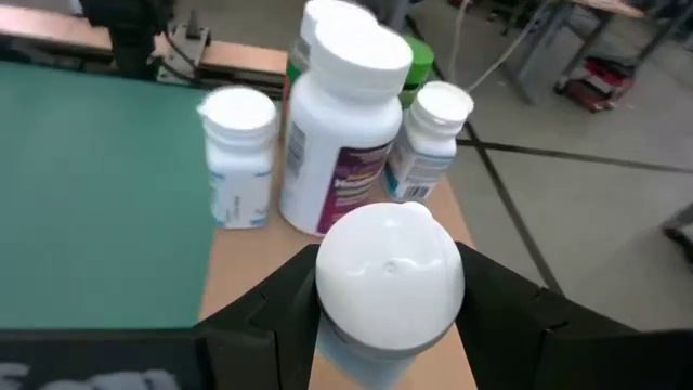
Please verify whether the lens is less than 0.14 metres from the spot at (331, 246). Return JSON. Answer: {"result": true}
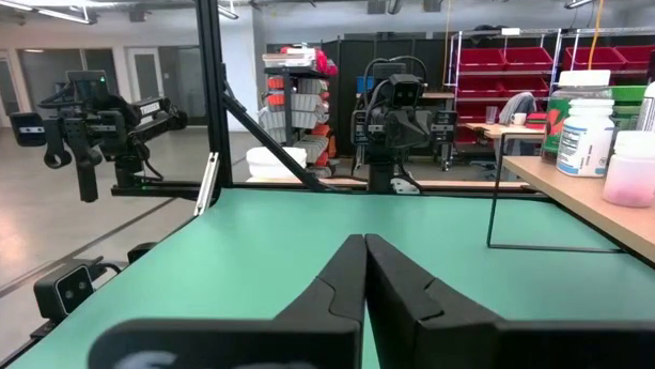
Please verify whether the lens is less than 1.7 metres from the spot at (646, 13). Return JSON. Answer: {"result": false}
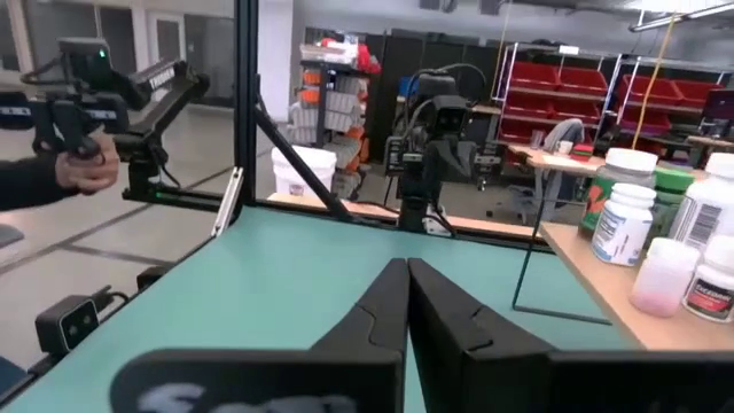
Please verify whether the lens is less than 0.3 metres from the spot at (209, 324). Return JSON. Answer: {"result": false}
